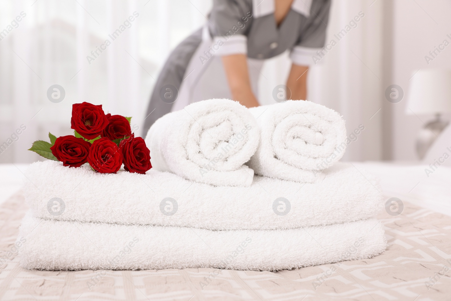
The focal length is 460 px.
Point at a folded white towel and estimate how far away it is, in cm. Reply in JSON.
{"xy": [190, 247], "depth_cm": 44.5}
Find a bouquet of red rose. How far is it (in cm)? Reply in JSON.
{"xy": [97, 143], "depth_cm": 46.4}
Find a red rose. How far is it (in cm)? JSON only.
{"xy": [71, 151], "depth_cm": 46.3}
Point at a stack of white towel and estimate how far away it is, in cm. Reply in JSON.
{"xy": [211, 197], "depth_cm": 44.8}
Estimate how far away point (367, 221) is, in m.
0.484
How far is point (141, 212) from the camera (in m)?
0.442
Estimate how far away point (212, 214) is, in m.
0.449
